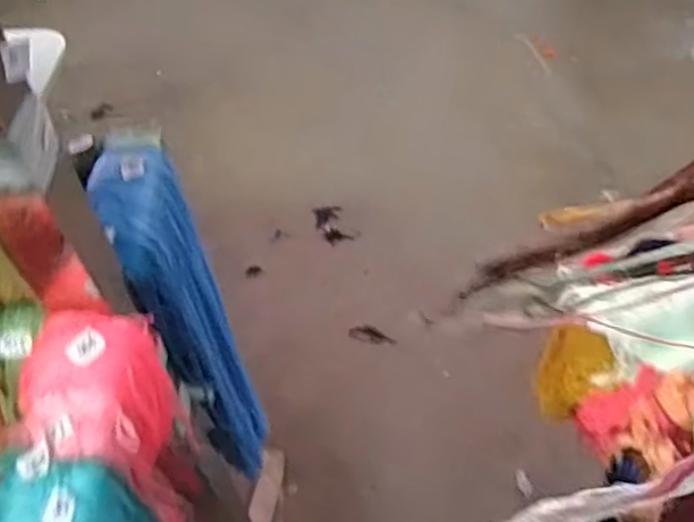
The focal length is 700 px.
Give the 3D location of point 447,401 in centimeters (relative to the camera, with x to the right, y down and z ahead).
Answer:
(23.4, 32.7, 162.8)

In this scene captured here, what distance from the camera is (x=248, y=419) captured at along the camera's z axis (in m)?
0.947

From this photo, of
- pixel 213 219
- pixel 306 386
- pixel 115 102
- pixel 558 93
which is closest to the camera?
pixel 306 386

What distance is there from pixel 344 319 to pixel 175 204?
1.051m

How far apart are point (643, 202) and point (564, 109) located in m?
1.943

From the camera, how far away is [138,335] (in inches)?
21.77

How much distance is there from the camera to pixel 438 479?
1.560 meters

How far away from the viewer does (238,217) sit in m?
1.876

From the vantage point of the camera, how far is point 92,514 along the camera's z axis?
0.468 metres

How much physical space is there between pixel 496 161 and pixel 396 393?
1.214 metres

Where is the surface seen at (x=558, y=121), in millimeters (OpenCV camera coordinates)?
(745, -489, 2453)

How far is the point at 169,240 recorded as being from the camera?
0.666 m

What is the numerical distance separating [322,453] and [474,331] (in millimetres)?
453

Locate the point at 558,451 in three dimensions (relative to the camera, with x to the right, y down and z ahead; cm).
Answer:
(45.1, 40.5, 148.7)

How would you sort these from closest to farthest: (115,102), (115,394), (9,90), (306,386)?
(9,90), (115,394), (306,386), (115,102)

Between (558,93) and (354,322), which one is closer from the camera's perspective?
(354,322)

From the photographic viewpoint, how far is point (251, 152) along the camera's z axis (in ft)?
7.889

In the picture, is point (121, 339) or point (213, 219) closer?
point (121, 339)

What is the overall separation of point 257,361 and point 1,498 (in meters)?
1.193

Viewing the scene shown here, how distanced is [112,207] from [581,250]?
0.446m

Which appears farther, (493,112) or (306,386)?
(493,112)

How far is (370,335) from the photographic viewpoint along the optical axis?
5.554ft

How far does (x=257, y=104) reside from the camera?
240.1 cm
